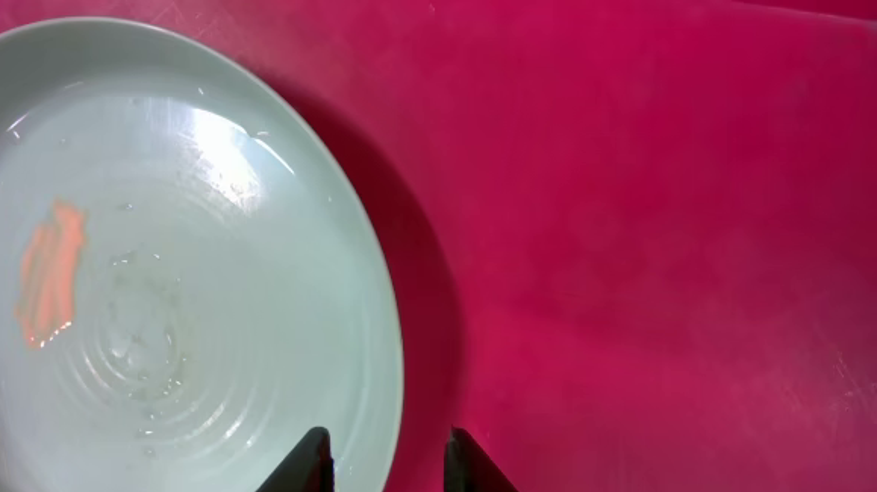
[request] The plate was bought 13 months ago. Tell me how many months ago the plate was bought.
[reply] The plate was bought 13 months ago.
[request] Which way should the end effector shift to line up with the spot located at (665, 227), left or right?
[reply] right
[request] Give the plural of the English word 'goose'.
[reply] Geese
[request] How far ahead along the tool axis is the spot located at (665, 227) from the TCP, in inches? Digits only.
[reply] 1.9
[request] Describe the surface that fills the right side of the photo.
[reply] It is a smooth, slightly scratched, bright pinkish-red surface.
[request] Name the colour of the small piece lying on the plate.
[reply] The small piece is orange-pink.
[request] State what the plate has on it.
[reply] A small orange-pink piece and some drops of clear liquid are on the plate.
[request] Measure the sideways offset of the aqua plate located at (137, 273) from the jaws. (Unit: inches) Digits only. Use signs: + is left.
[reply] 3.2
